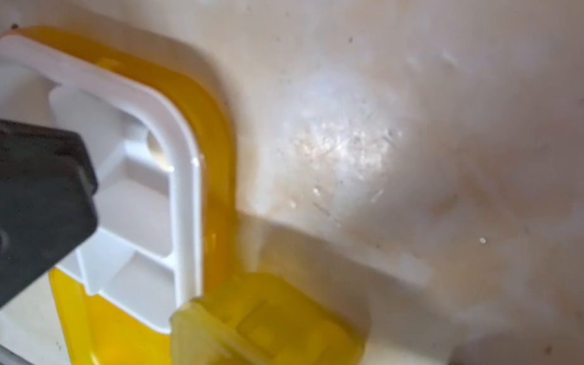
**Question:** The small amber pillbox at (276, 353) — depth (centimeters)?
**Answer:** 9.7 centimeters.

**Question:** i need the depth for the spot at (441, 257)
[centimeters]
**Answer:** 8.6 centimeters.

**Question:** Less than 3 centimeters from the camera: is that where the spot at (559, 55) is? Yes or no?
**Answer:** No.

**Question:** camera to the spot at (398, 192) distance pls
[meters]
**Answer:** 0.085 meters.

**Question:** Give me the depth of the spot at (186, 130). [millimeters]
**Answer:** 94 millimeters.

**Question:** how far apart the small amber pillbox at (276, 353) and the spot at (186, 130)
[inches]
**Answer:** 2.0 inches.

